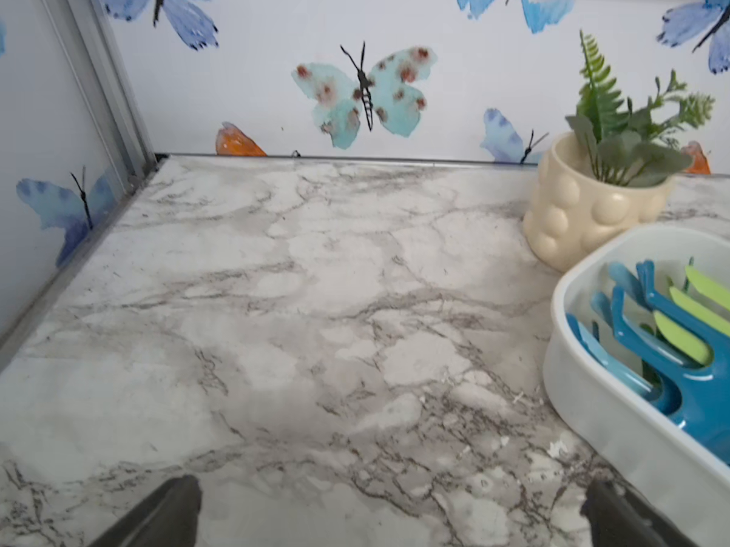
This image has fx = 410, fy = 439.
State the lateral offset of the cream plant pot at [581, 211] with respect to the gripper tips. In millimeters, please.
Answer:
141 to the right
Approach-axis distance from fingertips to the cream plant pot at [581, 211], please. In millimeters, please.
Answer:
226
